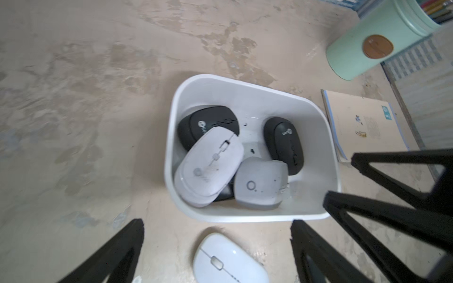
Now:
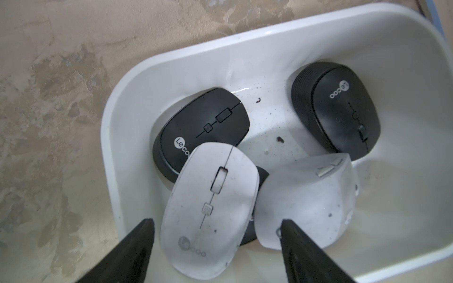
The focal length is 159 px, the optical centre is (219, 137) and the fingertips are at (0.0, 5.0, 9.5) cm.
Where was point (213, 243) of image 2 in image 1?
[214, 176]
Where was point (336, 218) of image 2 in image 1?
[277, 183]
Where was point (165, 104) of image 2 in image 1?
[195, 103]
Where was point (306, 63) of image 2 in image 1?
[274, 116]
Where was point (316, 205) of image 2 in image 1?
[269, 172]
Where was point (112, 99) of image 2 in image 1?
[183, 85]
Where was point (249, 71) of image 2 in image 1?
[245, 106]
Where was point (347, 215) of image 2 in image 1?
[282, 186]
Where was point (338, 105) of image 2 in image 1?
[285, 139]
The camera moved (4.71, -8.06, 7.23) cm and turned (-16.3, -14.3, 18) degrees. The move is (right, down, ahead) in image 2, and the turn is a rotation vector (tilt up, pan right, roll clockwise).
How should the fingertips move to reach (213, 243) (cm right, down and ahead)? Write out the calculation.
In image 1: (214, 176)
Lens distortion: small
Corrected for the turn = (214, 176) rotated by (16.3, 14.3, -18) degrees = (259, 124)
Shift in y = 124 - 243 = -119 px
Pixels from centre = 124 - 137 = -13 px
Depth = (focal length * move down - pixels from centre * move ahead) / shift = (159 * (-8.06) - (-13) * 7.23) / (-119) = (-1281.54 - (-93.99)) / (-119) = -1187.55 / (-119) = 10.0 cm
Right of the camera ≈ -0.4 cm
Down from the camera ≈ 6.3 cm
Offset = (right, down, depth) - fingertips = (-0.4, 6.3, 10.0) - (0.0, 5.0, 9.5) = (-0.4, 1.3, 0.5) cm
Is that point where the fingertips would close? maybe
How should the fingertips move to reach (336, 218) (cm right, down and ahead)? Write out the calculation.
In image 1: (277, 183)
Lens distortion: small
Corrected for the turn = (277, 183) rotated by (16.3, 14.3, -18) degrees = (331, 111)
Shift in y = 111 - 218 = -107 px
Pixels from centre = 111 - 137 = -26 px
Depth = (focal length * move down - pixels from centre * move ahead) / shift = (159 * (-8.06) - (-26) * 7.23) / (-107) = (-1281.54 - (-187.98)) / (-107) = -1093.56 / (-107) = 10.2 cm
Right of the camera ≈ 7.5 cm
Down from the camera ≈ 4.9 cm
Offset = (right, down, depth) - fingertips = (7.5, 4.9, 10.2) - (0.0, 5.0, 9.5) = (7.5, -0.1, 0.7) cm
Is that point where the fingertips would close? no
